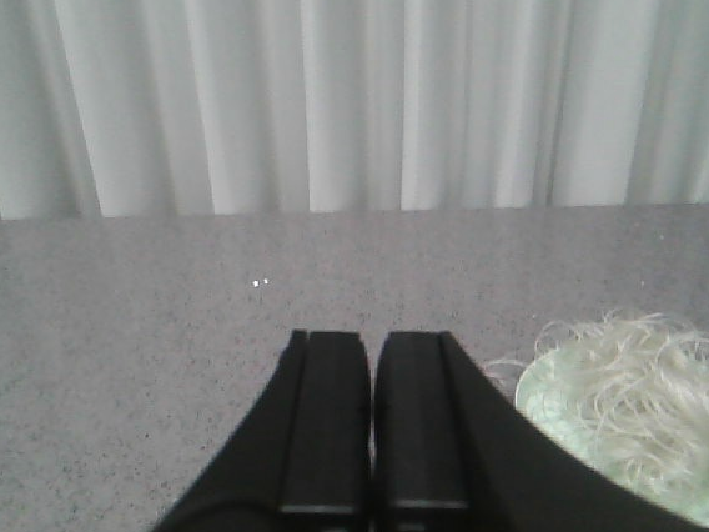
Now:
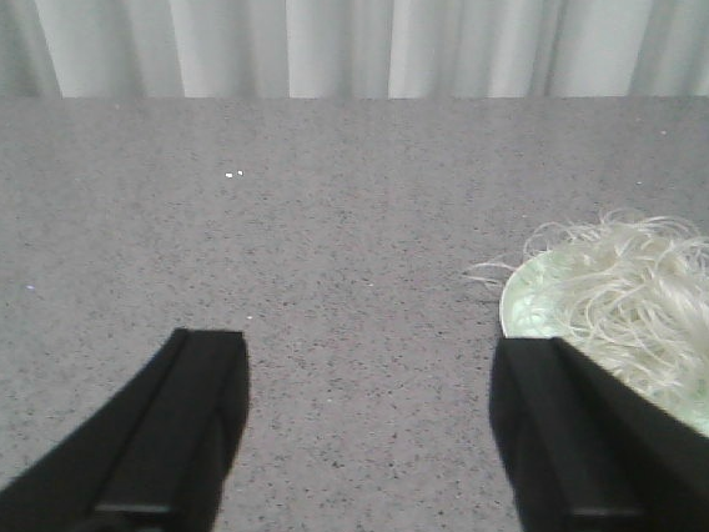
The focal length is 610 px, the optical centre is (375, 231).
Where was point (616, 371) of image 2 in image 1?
[629, 461]
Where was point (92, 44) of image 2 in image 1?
[134, 168]
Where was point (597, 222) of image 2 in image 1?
[600, 320]
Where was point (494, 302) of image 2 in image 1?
[509, 398]
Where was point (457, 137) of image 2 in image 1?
[467, 244]
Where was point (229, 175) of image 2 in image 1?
[255, 283]
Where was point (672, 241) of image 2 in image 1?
[668, 336]
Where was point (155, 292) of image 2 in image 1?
[188, 395]
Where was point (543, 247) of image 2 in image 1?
[553, 345]
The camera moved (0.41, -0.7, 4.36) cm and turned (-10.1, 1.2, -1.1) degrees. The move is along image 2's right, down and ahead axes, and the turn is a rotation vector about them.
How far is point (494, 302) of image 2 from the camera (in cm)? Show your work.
Match in image 1: (509, 398)
Lens distortion: small
Without the rotation = (509, 398) rotated by (10.1, -1.2, 1.1) degrees = (490, 288)
Parallax in y = 288 - 302 = -14 px
Pixels from centre = 288 - 231 = 57 px
Depth = (focal length × move down - pixels from centre × move ahead) / parallax = (610 × (-0.7) - 57 × 4.36) / (-14) = (-427 - 248.52) / (-14) = -675.52 / (-14) = 48.3 cm
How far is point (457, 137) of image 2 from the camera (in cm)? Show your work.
Match in image 1: (467, 244)
Lens distortion: small
Without the rotation = (467, 244) rotated by (10.1, -1.2, 1.1) degrees = (456, 137)
Parallax in x = 456 - 457 = -1 px, too small to triangulate
Depth by eye ≈ 69.7 cm
